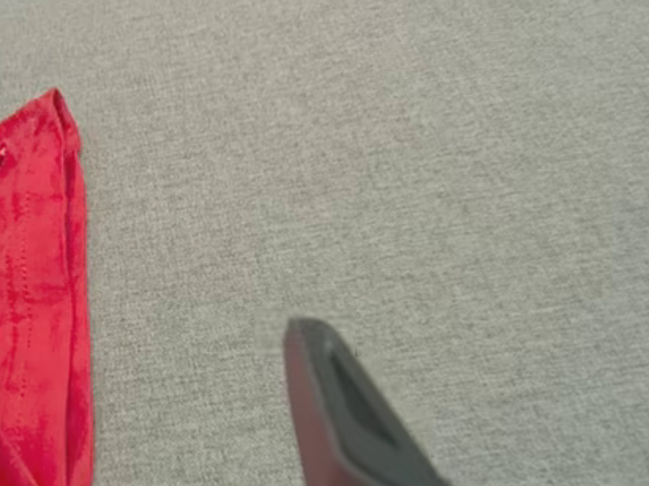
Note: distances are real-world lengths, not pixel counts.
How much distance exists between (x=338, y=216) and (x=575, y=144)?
79mm

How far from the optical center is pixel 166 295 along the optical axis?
22.0cm

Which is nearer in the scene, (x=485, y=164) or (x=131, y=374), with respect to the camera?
(x=131, y=374)

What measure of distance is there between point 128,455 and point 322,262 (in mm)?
80

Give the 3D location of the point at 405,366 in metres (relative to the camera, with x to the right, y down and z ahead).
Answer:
(0.019, 0.031, 0.209)

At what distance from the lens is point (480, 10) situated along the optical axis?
0.328m

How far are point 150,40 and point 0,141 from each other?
3.44 inches

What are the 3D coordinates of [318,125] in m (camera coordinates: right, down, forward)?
(-0.003, -0.040, 0.275)

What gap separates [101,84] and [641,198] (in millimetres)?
184

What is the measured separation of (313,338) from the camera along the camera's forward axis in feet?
0.334

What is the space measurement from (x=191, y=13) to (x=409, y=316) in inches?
7.16

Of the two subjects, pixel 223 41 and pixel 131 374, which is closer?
pixel 131 374

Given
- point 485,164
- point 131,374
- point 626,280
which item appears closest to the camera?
point 131,374

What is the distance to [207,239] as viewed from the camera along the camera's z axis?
0.774 feet

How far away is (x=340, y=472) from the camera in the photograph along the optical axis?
8.6 cm

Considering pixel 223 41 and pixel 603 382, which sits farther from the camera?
pixel 223 41

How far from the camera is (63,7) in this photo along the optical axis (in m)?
0.347

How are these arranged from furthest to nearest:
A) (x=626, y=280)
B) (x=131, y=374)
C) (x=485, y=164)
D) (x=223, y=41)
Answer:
(x=223, y=41)
(x=485, y=164)
(x=626, y=280)
(x=131, y=374)

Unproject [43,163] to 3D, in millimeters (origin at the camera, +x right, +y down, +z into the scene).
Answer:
(-89, -26, 240)

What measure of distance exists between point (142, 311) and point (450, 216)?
9.4 centimetres

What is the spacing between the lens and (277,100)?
284 mm

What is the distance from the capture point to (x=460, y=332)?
0.217 m

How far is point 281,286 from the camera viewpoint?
0.225m
